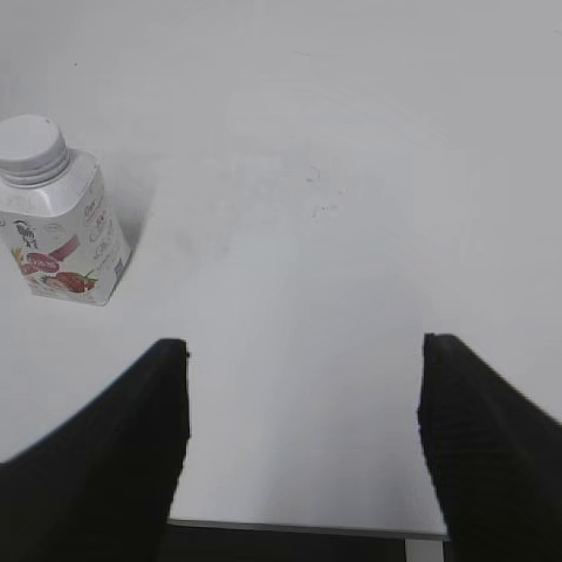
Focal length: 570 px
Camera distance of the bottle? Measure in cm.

about 32.5 cm

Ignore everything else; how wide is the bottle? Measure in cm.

about 6.4 cm

